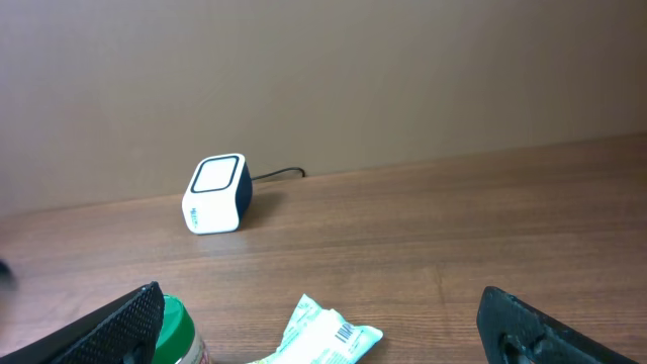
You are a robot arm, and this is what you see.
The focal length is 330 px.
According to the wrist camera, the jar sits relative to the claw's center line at 133 mm down.
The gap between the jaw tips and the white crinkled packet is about 196 mm.
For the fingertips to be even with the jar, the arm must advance 88 mm.
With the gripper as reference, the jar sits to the left.
